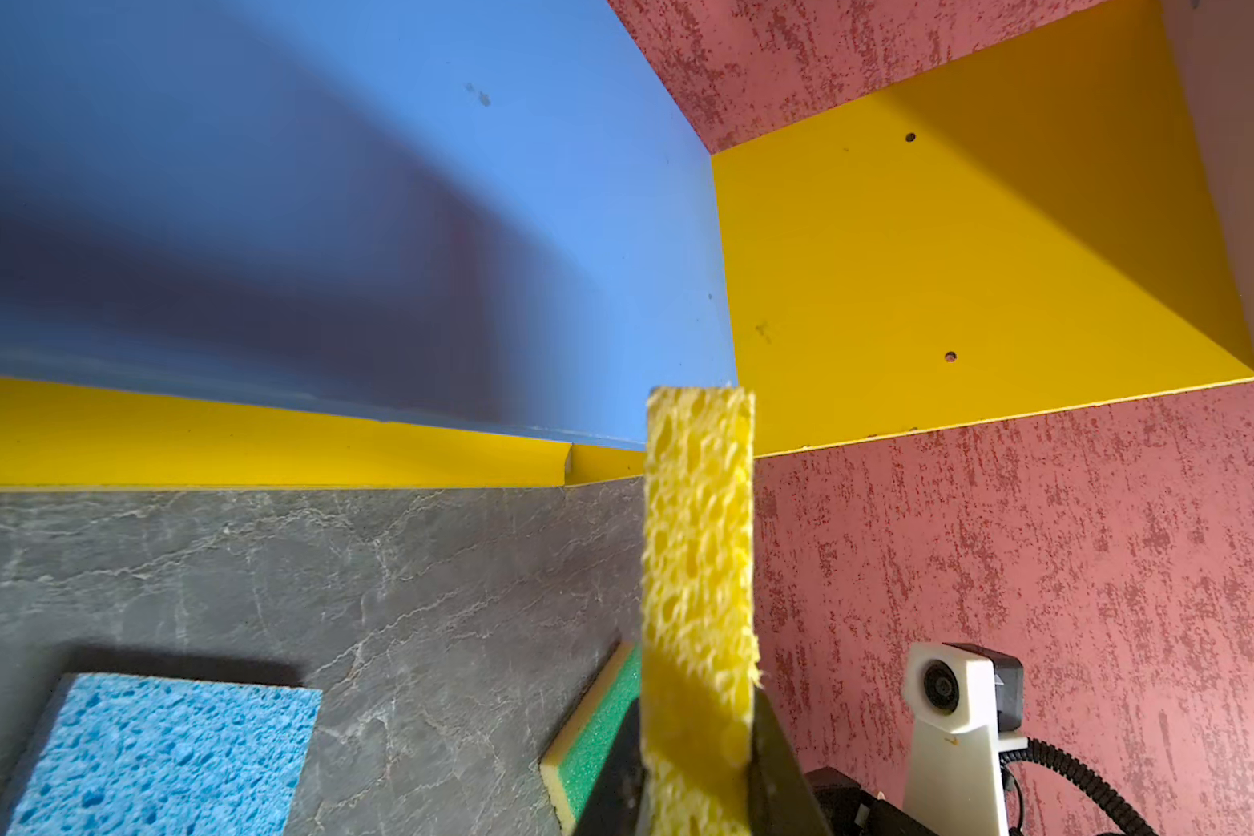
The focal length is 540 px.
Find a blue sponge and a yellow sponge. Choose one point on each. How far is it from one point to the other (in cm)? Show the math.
Blue sponge: at (153, 803), depth: about 16.9 cm
Yellow sponge: at (698, 552), depth: about 7.3 cm
Difference in the image plane: about 19.7 cm
Depth difference = 16.9 - 7.3 = 9.6 cm
Distance = sqrt(difference in the image plane^2 + depth difference^2) = sqrt(19.7^2 + 9.6^2) = 21.9 cm
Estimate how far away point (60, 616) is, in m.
0.166
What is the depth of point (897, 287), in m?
0.317
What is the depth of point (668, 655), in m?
0.072
